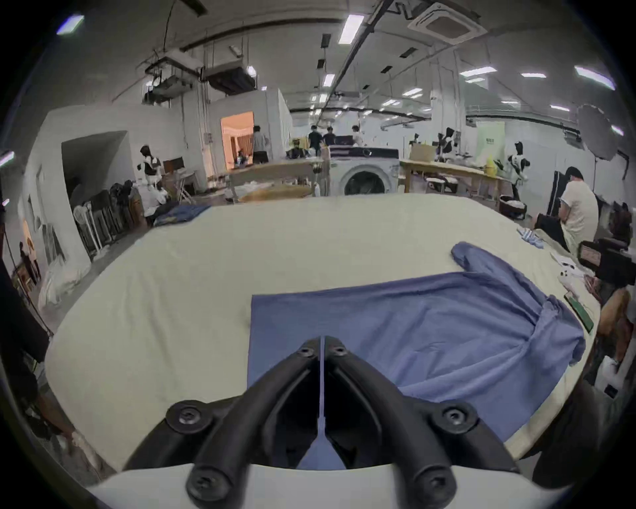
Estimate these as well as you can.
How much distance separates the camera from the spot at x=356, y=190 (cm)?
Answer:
around 146.6 centimetres
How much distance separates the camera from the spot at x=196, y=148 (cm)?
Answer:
around 427.3 centimetres
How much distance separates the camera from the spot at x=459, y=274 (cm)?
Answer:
around 32.7 centimetres
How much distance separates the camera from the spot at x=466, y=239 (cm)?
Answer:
around 51.0 centimetres
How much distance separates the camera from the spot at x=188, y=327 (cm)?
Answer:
around 26.4 centimetres
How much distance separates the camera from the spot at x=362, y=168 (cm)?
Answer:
around 134.1 centimetres
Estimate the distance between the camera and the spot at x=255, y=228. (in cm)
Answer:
around 63.0 centimetres
